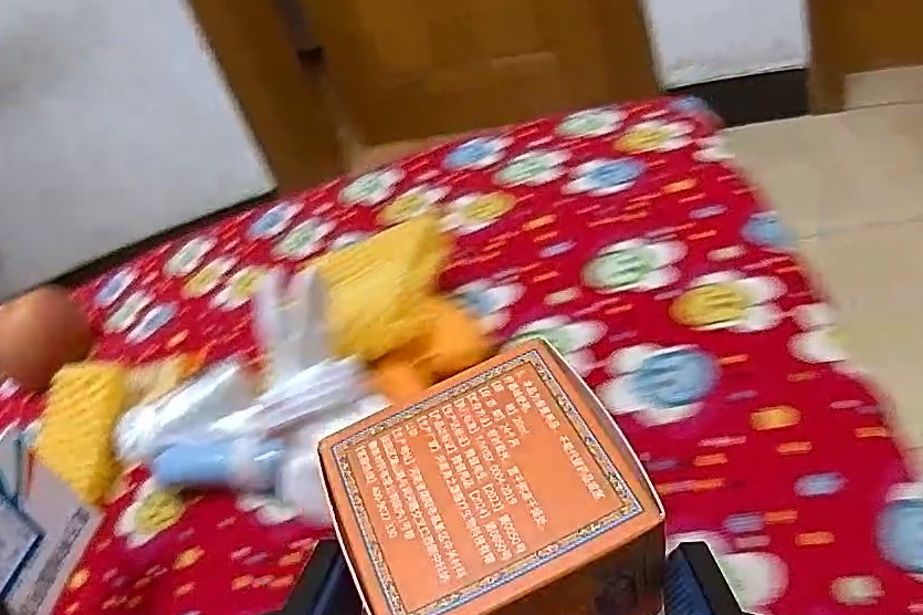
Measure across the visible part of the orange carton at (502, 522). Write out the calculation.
True size ≈ 4.8 cm
Endpoints: (361, 593), (634, 457)
Apparent size = √((634 − 361)² + (593 − 457)²) = 305 px
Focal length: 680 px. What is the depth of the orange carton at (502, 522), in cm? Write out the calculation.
Distance = focal length × true size ÷ apparent size = 680 × 4.8 ÷ 305 = 10.7 cm
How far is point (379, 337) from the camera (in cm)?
25.1
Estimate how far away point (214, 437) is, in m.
0.260
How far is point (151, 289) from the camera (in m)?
0.428
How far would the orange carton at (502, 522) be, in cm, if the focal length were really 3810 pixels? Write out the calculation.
Distance = focal length × true size ÷ apparent size = 3810 × 4.8 ÷ 305 = 60.0 cm
